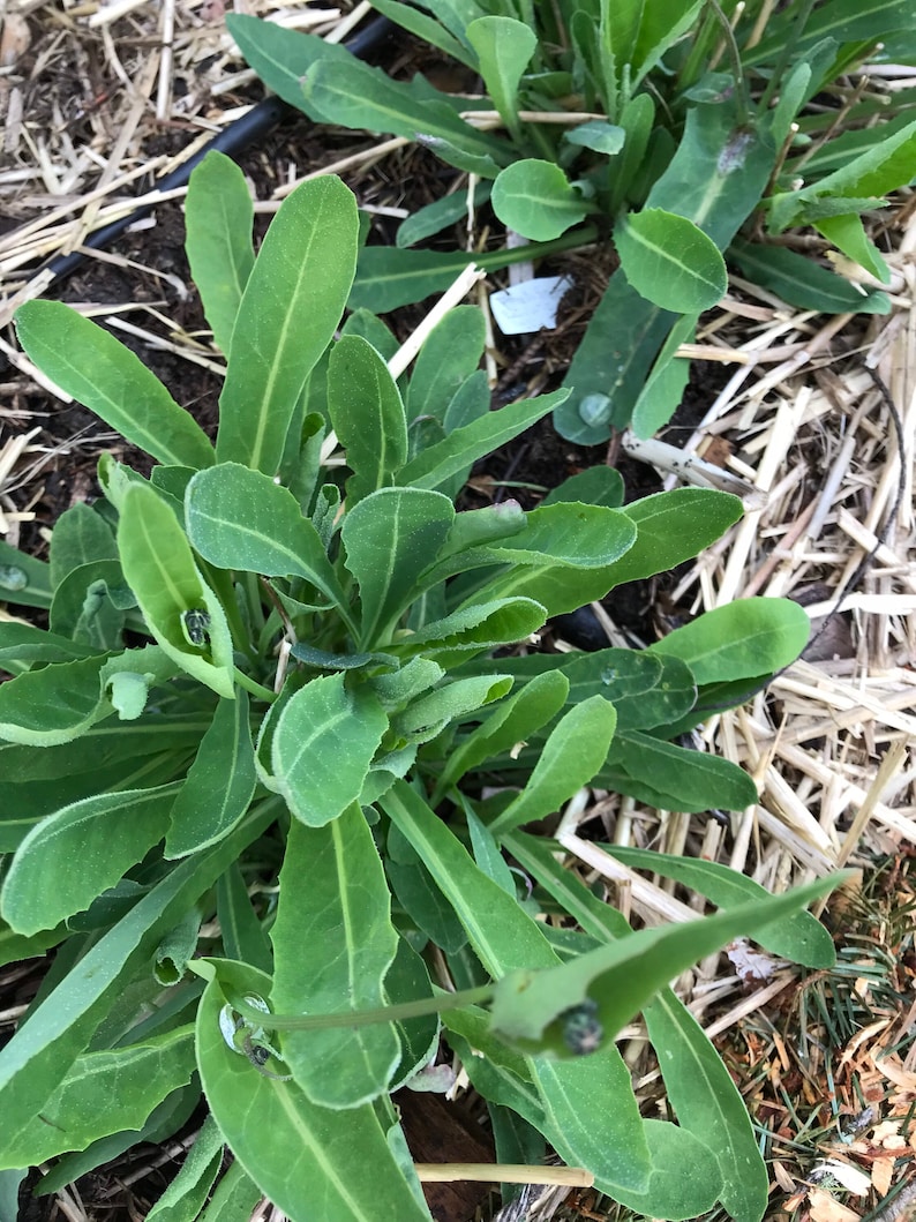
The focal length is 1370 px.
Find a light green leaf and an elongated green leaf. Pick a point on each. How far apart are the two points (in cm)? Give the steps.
Light green leaf: at (333, 958), depth ≈ 38.5 cm
Elongated green leaf: at (628, 972), depth ≈ 24.9 cm
Gap in the image plane ≈ 7.3 cm
Depth gap = 38.5 - 24.9 = 13.6 cm
Distance = √(gap in the image plane² + depth gap²) = √(7.3² + 13.6²) = 15.4 cm
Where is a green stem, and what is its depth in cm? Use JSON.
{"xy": [365, 1014], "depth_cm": 30.6}
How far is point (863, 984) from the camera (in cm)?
50.8
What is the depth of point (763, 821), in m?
0.544
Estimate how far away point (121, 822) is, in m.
0.416
